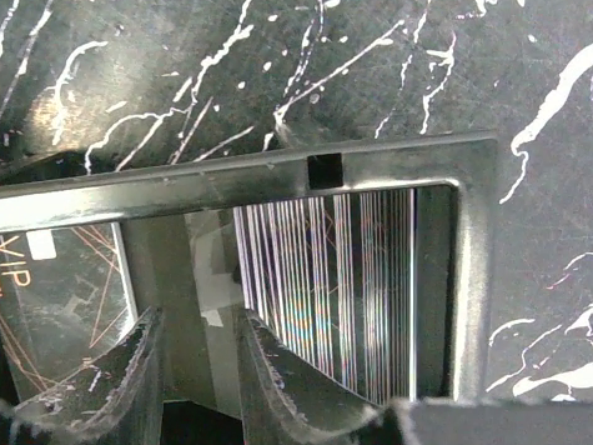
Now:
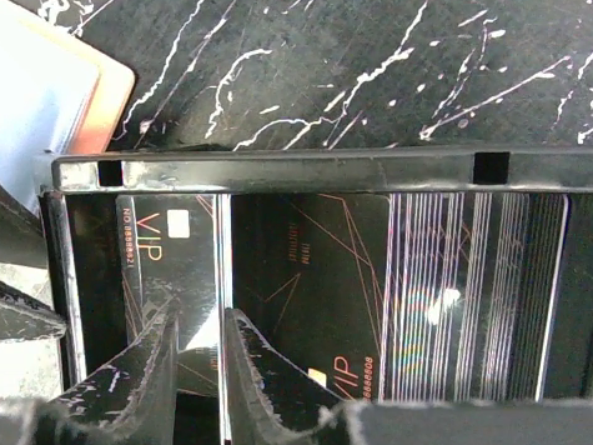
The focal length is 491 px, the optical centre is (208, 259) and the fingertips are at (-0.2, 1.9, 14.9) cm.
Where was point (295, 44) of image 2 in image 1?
[130, 32]
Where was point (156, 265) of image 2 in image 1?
[27, 291]
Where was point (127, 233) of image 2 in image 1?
out of view
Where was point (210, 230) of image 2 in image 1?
[77, 247]
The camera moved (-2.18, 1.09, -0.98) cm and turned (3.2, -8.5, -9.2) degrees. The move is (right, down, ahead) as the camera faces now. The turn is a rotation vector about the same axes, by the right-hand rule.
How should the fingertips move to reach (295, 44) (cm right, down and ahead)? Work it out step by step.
Same point in image 1: (130, 32)
Lens distortion: small
Without the rotation = (130, 32) rotated by (-3.2, 8.5, 9.2) degrees = (238, 62)
Shift in x = 238 - 295 = -57 px
Pixels from centre = 238 - 208 = 30 px
Depth = (focal length · move right - pixels from centre · move ahead) / shift = (491 · (-2.18) - 30 · (-0.98)) / (-57) = (-1070.38 - (-29.4)) / (-57) = -1040.98 / (-57) = 18.3 cm
Right of the camera = (x - centre x) · depth / focal length = (295 - 208) · 18.3 / 491 = 3.2 cm
Down from the camera = (y - centre y) · depth / focal length = (44 - 259) · 18.3 / 491 = -8.0 cm
Offset = (right, down, depth) - fingertips = (3.2, -8.0, 18.3) - (-0.2, 1.9, 14.9) = (3.4, -9.9, 3.4) cm
Would closing now pinch that exact spot? no
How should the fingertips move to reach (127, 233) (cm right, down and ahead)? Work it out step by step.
Same point in image 1: out of view, so can't triangulate
Estimated depth ≈ 20.1 cm
Right of the camera = (x - centre x) · depth / focal length = (127 - 208) · 20.1 / 491 = -3.3 cm
Down from the camera = (y - centre y) · depth / focal length = (233 - 259) · 20.1 / 491 = -1.1 cm
Offset = (right, down, depth) - fingertips = (-3.3, -1.1, 20.1) - (-0.2, 1.9, 14.9) = (-3.1, -3.0, 5.2) cm
Would closing now pinch that exact spot? no
